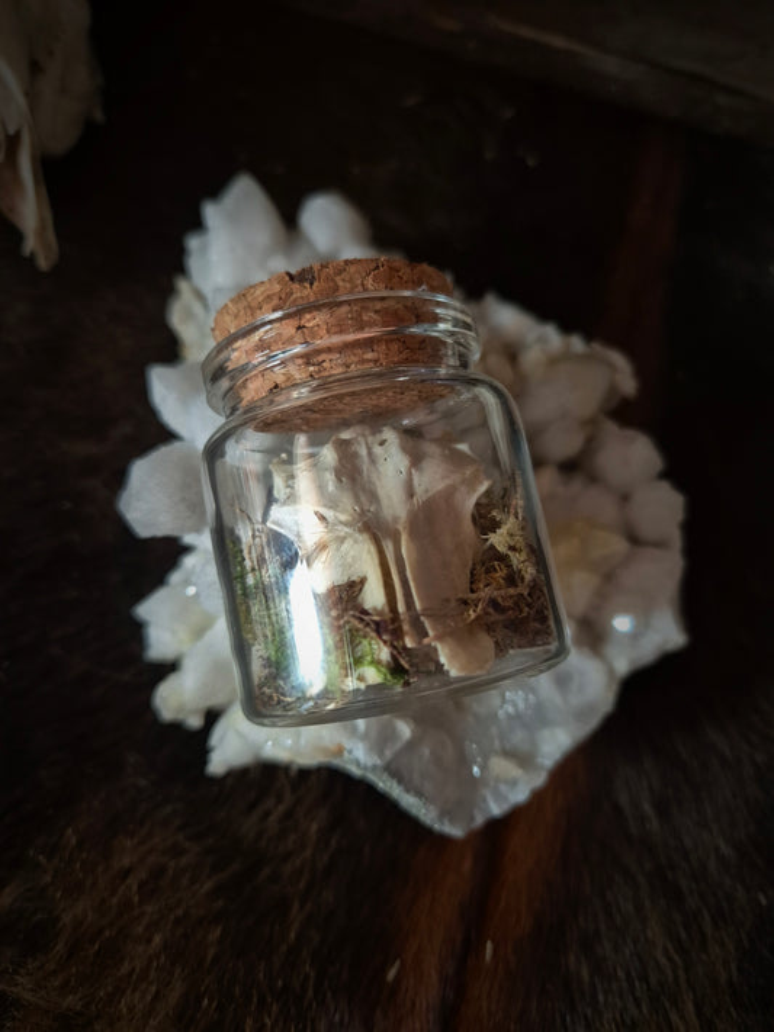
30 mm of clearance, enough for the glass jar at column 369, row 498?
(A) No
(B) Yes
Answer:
(A)
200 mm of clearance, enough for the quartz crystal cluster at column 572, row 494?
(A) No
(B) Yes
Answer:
(B)
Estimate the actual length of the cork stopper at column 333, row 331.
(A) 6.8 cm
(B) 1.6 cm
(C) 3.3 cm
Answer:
(C)
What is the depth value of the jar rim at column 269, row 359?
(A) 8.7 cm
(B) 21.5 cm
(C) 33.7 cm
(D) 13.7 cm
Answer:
(D)
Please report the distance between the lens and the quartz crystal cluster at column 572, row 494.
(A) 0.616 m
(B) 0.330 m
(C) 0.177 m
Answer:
(C)
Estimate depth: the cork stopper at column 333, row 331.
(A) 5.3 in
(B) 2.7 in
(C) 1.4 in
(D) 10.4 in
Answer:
(A)
